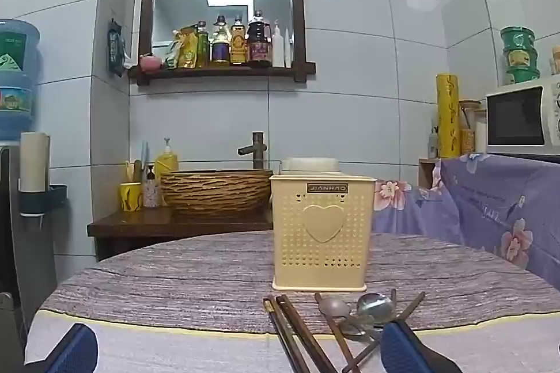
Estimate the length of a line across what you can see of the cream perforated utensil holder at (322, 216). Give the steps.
Physical size ≈ 13.0 cm
Edges: (273, 231), (369, 233)
Apparent size = sqrt((369 - 273)^2 + (233 - 231)^2) = 96 px
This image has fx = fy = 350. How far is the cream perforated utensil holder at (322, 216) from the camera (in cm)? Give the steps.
Distance = focal length * physical size / apparent size = 350 * 13.0 / 96 = 47.4 cm
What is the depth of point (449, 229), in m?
1.012
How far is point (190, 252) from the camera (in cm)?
67.6
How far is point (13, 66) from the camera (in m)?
0.818
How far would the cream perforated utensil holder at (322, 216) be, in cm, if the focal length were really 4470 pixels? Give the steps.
Distance = focal length * physical size / apparent size = 4470 * 13.0 / 96 = 605.3 cm
